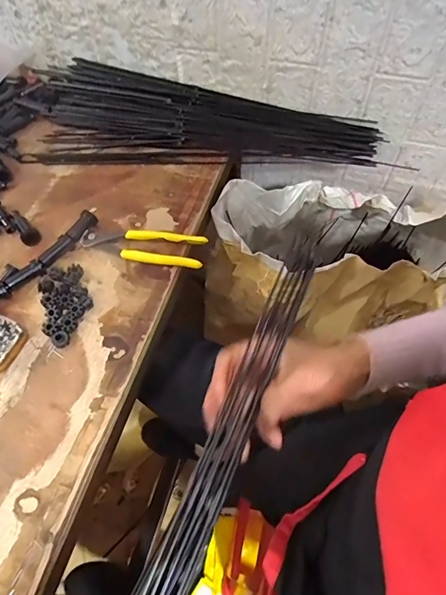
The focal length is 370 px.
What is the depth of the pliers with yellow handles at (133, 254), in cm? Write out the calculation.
Opposite edges: (84, 247), (200, 261)
Actual span ≈ 15.7 cm
Apparent span = √((200 - 84)² + (261 - 247)²) = 117 px
Depth = focal length × actual span / apparent span = 370 × 15.7 / 117 = 49.6 cm
